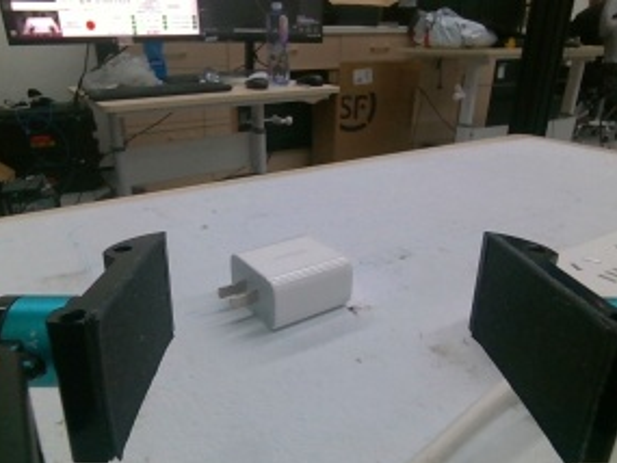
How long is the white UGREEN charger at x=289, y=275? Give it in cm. ~6.5 cm
